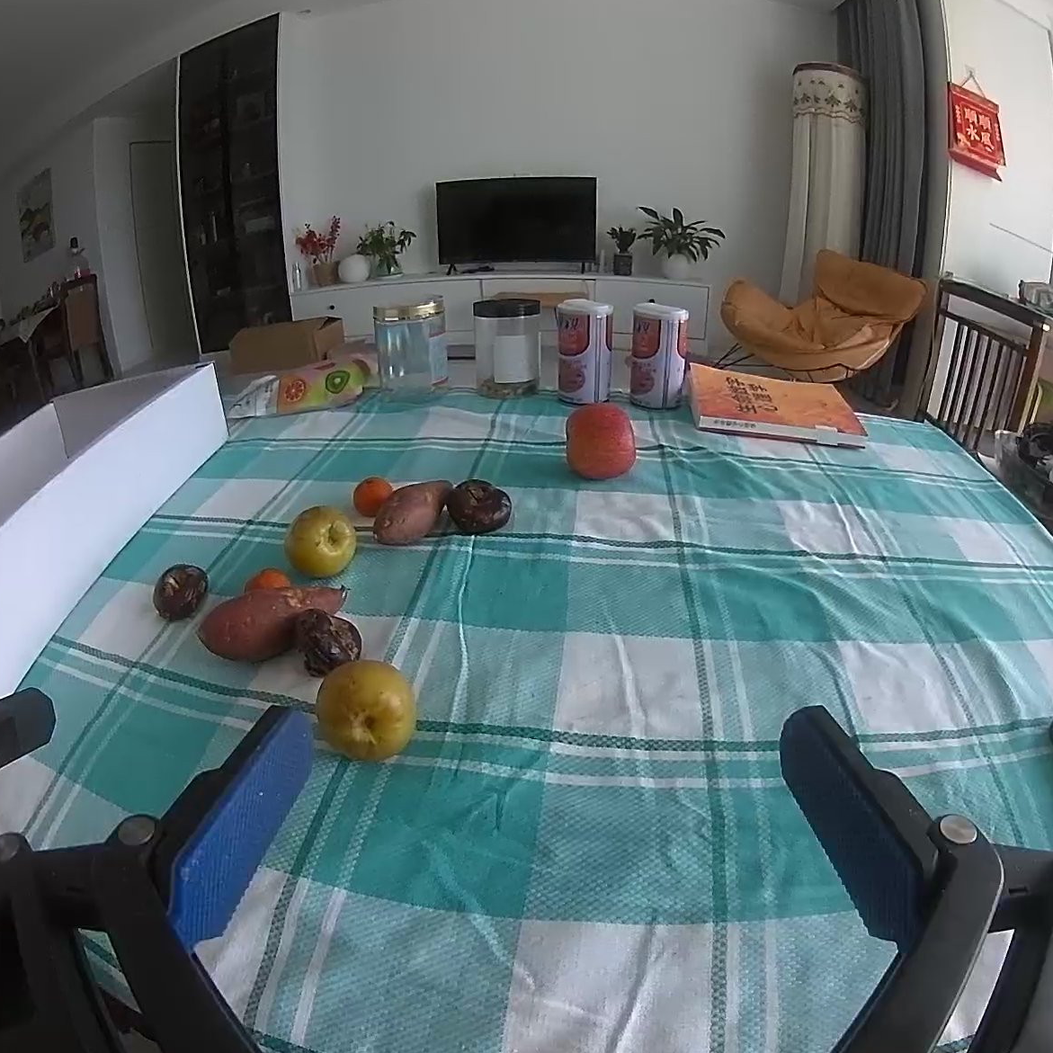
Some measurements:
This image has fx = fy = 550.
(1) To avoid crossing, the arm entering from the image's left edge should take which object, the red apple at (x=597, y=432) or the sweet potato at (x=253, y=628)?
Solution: the sweet potato
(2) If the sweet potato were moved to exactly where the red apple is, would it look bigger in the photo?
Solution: no
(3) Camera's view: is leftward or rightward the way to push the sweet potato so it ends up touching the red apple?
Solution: rightward
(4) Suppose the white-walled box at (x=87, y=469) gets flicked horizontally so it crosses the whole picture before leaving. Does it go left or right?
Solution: right
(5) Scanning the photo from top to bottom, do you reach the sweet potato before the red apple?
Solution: no
